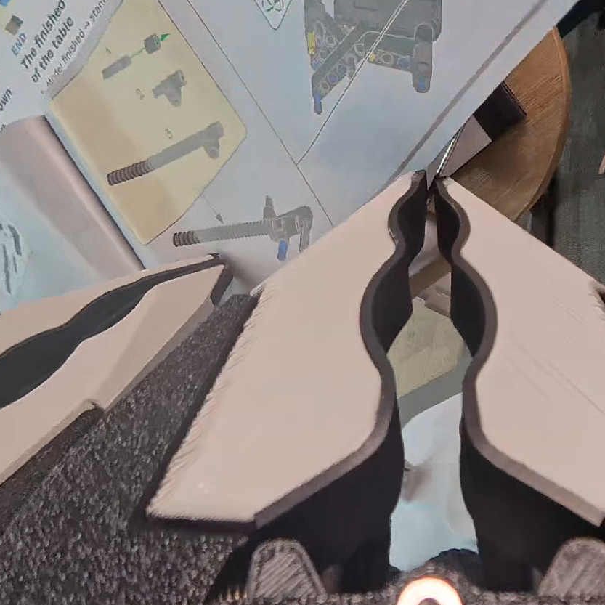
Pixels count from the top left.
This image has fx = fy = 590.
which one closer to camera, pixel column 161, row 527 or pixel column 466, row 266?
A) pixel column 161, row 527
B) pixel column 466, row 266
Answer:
A
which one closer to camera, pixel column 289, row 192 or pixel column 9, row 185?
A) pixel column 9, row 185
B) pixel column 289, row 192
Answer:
B
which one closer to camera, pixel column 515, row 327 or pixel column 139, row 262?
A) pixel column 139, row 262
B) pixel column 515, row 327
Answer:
B
